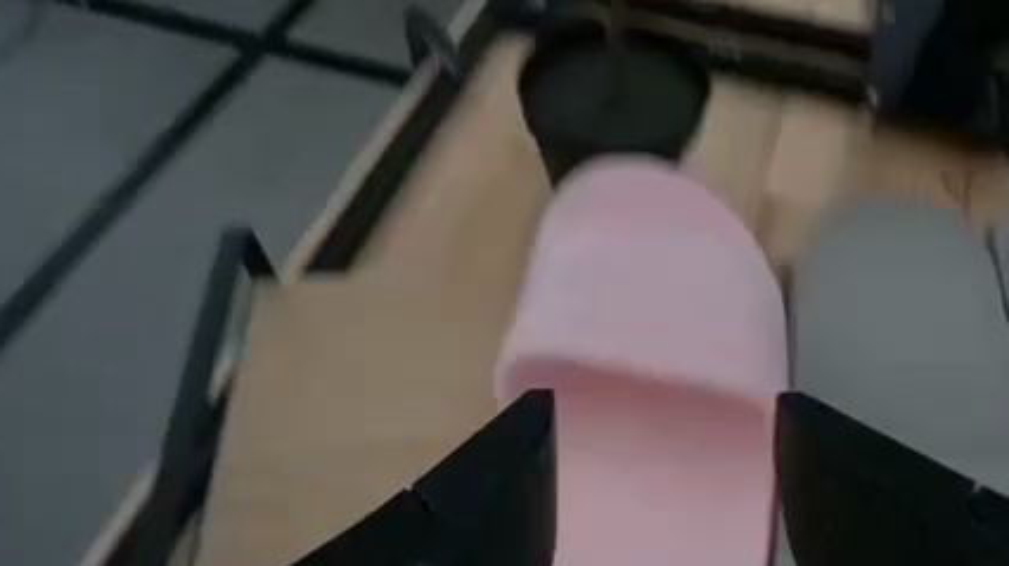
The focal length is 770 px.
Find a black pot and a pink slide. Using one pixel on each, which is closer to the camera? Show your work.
Black pot: at (605, 100), depth: about 47.4 cm
Pink slide: at (647, 332), depth: about 25.0 cm
Comparison: 25.0 < 47.4
Closer to the camera: pink slide
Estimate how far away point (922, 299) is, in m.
0.29
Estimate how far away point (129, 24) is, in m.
2.01
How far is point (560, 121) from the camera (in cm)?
46.4
